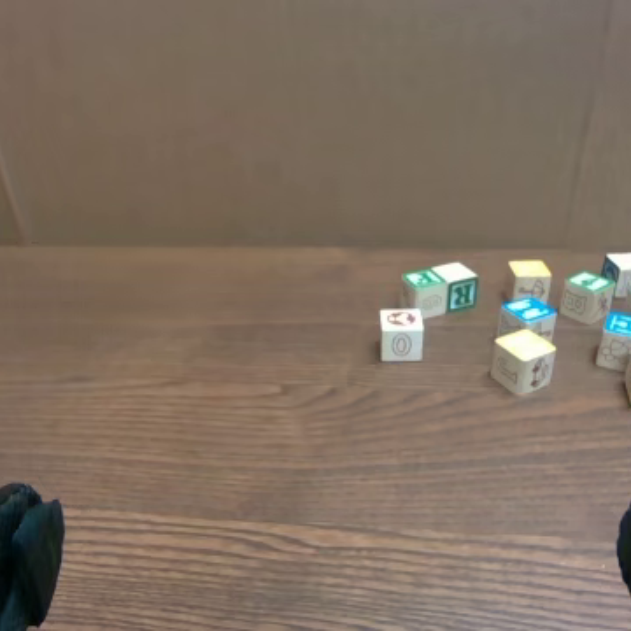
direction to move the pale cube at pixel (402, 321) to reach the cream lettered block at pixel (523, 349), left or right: right
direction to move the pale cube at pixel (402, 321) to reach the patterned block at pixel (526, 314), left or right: right
